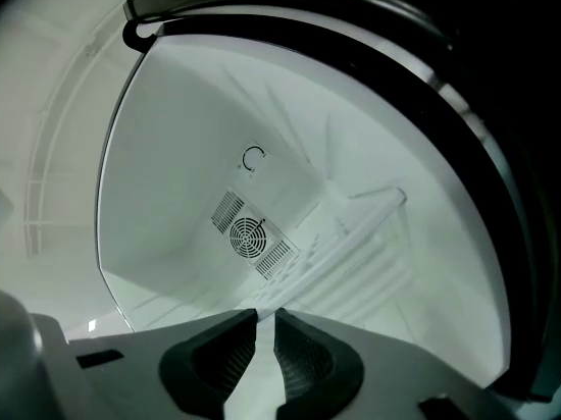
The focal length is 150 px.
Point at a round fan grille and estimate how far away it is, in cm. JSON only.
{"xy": [246, 238], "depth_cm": 29.5}
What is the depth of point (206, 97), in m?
0.147
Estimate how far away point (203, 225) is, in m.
0.339
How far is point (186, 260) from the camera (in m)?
0.358
